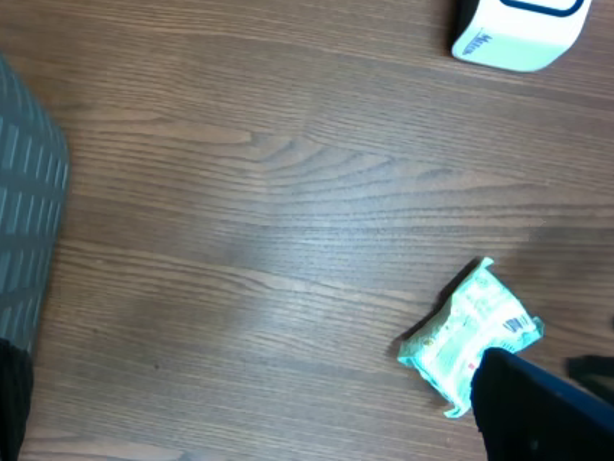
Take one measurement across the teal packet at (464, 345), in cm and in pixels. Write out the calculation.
Real size ≈ 10.0 cm
Endpoints: (429, 380), (513, 297)
Size in pixels = √((513 − 429)² + (380 − 297)²) = 118 px
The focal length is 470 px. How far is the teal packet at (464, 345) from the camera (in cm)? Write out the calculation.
Depth = focal length × real size ÷ size in pixels = 470 × 10.0 ÷ 118 = 39.8 cm
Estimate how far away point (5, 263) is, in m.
0.271
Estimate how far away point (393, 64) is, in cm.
43.9
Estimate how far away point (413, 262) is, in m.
0.422
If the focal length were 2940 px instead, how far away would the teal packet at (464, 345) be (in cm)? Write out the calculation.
Depth = focal length × real size ÷ size in pixels = 2940 × 10.0 ÷ 118 = 249.2 cm
